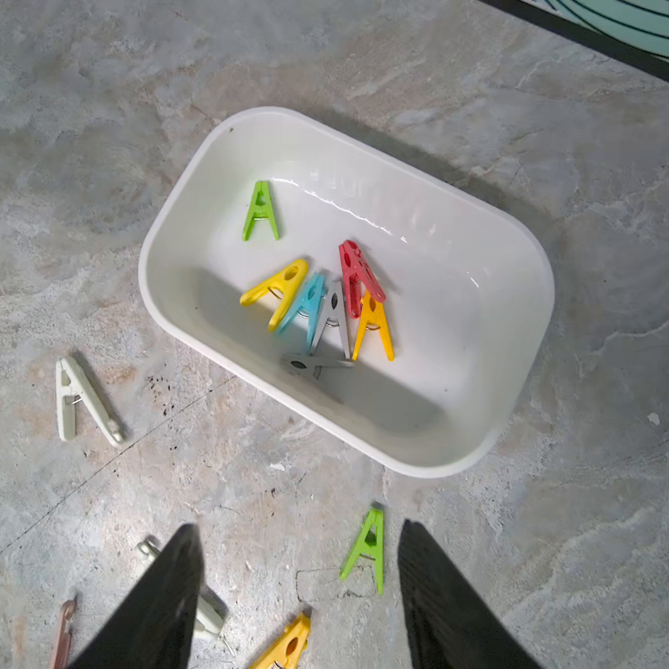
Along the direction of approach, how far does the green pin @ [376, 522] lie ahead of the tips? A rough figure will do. 12 centimeters.
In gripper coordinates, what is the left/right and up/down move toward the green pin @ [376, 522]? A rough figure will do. Right: 6 centimeters and down: 14 centimeters.
